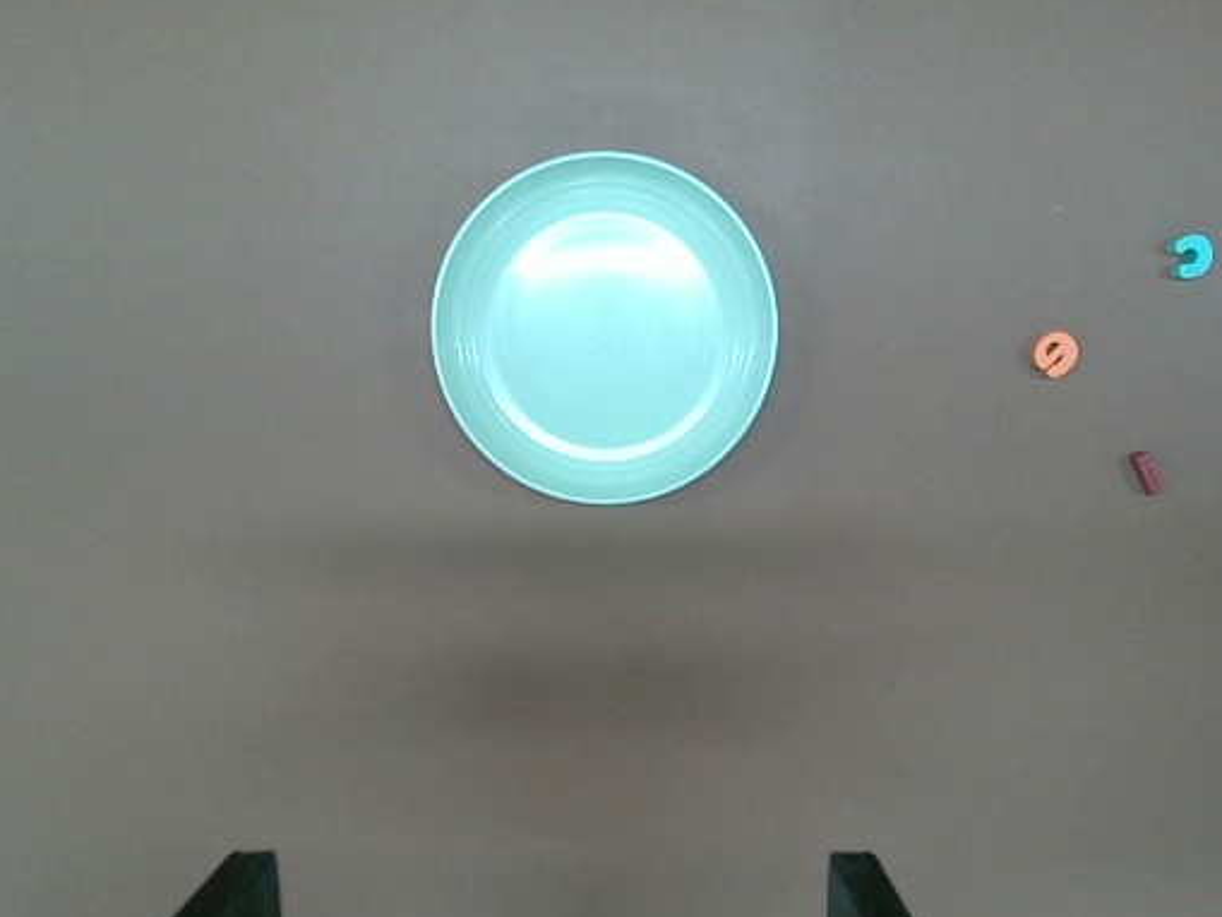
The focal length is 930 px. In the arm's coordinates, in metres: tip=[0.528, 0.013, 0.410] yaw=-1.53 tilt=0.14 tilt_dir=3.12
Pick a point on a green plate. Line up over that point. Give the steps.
Green plate: at (603, 306)
Where the gripper would land: (603, 471)
Error right in the picture: about 0.002 m
Error up in the picture: about 0.096 m
Picture right, in the arm's axes = (cos(yaw), sin(yaw)) = (cos(-1.53), sin(-1.53)) = (0.041, -0.999)
Picture up, in the arm's axes = (-sin(yaw), cos(yaw)) = (0.999, 0.041)
Move = error right * picture right + error up * picture up = 0.002 * (0.041, -0.999) + 0.096 * (0.999, 0.041) = (0.096, 0.002) m
Target = tip + move = (0.528, 0.013) + (0.096, 0.002) = (0.624, 0.015) m
Distance to move = sqrt(0.096^2 + 0.002^2) = 0.096 m
Lined up before the move (within 0.02 m)? 0.096 >= 0.02, so no
